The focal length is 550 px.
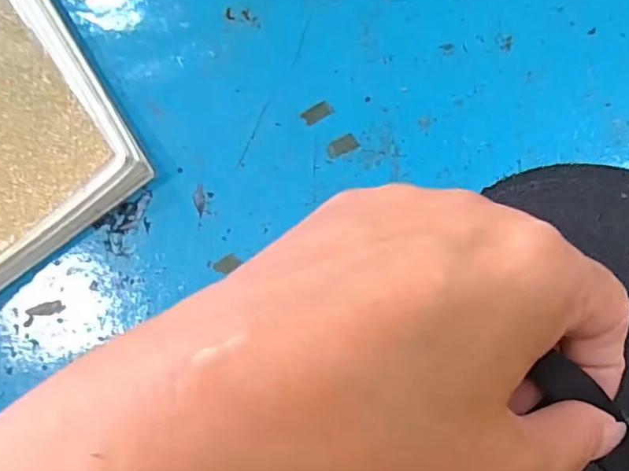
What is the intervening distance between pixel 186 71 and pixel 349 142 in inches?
3.70

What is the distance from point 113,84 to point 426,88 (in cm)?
15.7

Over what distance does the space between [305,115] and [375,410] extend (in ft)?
0.671

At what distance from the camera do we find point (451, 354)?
0.093 metres

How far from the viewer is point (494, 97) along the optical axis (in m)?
0.247

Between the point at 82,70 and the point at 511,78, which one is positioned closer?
the point at 511,78

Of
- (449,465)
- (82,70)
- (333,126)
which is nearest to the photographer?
(449,465)

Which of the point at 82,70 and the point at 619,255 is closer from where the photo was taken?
the point at 619,255

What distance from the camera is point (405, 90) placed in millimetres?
261

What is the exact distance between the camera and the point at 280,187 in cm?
27.1

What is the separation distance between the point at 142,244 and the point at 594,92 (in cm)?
22.4

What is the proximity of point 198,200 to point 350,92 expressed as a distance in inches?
3.53

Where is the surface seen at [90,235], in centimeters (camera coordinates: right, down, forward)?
(-10.7, 0.3, 29.8)

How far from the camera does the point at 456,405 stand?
92 mm

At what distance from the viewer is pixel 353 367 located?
0.289 ft

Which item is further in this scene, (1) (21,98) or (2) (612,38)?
(1) (21,98)

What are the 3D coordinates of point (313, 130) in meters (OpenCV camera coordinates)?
(0.002, -0.048, 0.272)

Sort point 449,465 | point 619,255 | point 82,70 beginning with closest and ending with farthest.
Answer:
1. point 449,465
2. point 619,255
3. point 82,70

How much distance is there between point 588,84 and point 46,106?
258 mm

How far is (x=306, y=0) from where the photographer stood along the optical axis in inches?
11.21

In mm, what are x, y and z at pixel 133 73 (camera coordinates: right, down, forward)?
(-86, -78, 306)

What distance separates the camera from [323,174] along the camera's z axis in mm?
267

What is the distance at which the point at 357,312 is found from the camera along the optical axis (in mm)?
94
